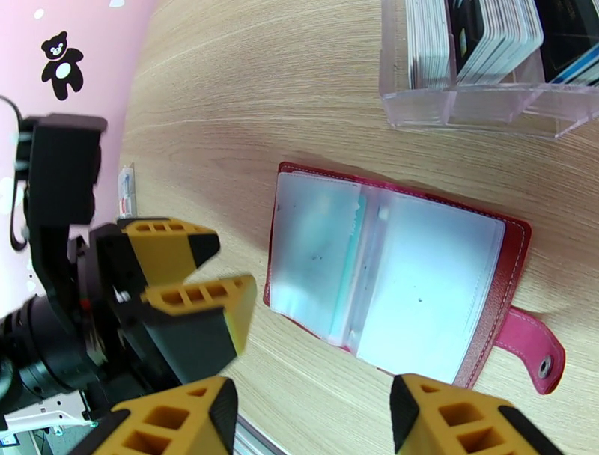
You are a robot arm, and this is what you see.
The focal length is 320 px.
Is the gripper located right or left of the card holder at 388,271 in the camera view?
=> left
To line up with the black VIP card at 466,15, does the gripper go right or left?
=> right
Compared to the card holder at 388,271, is the black VIP card at 466,15 down or up on screen?
=> up
If the card holder at 388,271 stays put, does the black VIP card at 466,15 need a nudge closer to the camera or farther from the camera to meet it?
=> farther
